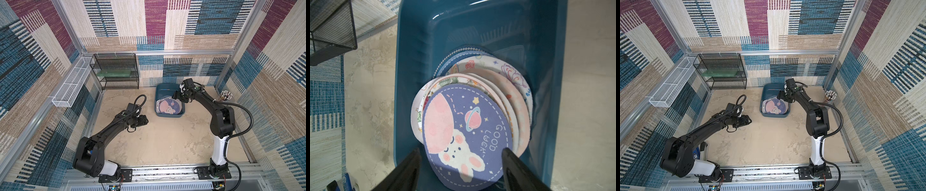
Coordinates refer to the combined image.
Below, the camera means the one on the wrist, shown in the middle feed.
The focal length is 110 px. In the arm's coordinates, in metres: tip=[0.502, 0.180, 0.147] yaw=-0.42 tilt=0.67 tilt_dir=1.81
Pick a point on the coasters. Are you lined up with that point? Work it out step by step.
Coasters: at (467, 129)
Going straight down, the gripper lands at: (485, 132)
Error right in the image ≈ -0.030 m
Error up in the image ≈ 0.000 m
Image right, in the arm's axes = (cos(yaw), sin(yaw)) = (cos(-0.42), sin(-0.42)) = (0.913, -0.408)
Image up, in the arm's axes = (-sin(yaw), cos(yaw)) = (0.408, 0.913)
Move = error right × image right + error up × image up = -0.030 × (0.913, -0.408) + 0.000 × (0.408, 0.913) = (-0.027, 0.012) m
New position = tip + move = (0.502, 0.180) + (-0.027, 0.012) = (0.475, 0.192) m
Length of the move = √((-0.027)² + 0.012²) = 0.030 m
Lined up (within 0.02 m)? 0.030 ≥ 0.02, so no
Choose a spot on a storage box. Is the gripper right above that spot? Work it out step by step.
Storage box: at (412, 49)
Going straight down, the gripper lands at: (485, 132)
Error right in the image ≈ -0.154 m
Error up in the image ≈ 0.148 m
Image right, in the arm's axes = (cos(yaw), sin(yaw)) = (cos(-0.42), sin(-0.42)) = (0.913, -0.408)
Image up, in the arm's axes = (-sin(yaw), cos(yaw)) = (0.408, 0.913)
Move = error right × image right + error up × image up = -0.154 × (0.913, -0.408) + 0.148 × (0.408, 0.913) = (-0.080, 0.198) m
New position = tip + move = (0.502, 0.180) + (-0.080, 0.198) = (0.422, 0.378) m
Length of the move = √((-0.080)² + 0.198²) = 0.214 m
Lined up (within 0.02 m)? 0.214 ≥ 0.02, so no
